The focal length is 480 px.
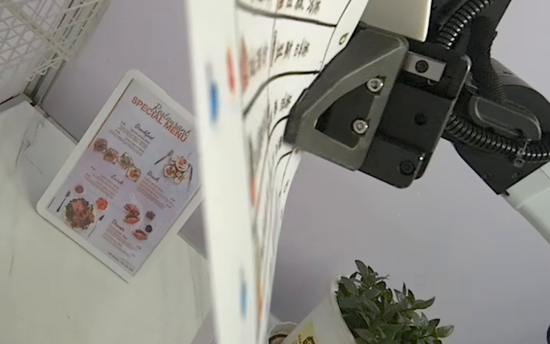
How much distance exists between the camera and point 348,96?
0.809 feet

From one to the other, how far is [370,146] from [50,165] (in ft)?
1.79

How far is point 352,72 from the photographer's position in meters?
0.23

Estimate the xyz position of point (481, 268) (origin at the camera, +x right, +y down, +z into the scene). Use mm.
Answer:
(296, 130, 831)

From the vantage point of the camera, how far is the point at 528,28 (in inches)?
27.06

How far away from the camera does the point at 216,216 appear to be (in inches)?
2.74

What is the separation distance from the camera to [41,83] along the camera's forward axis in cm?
75.7

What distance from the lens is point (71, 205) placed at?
1.939ft

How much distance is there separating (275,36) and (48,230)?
0.55m

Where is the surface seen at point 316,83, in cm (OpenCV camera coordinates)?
(1.6, -3.7, 21.7)

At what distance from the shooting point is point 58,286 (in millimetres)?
542

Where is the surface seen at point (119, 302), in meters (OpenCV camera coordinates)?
(-0.200, 0.155, 0.600)

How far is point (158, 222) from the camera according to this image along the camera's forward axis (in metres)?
0.62

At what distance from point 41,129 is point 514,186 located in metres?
0.62

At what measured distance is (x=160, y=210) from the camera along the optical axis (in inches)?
24.10

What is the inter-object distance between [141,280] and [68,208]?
0.14 m

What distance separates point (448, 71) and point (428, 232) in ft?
1.92
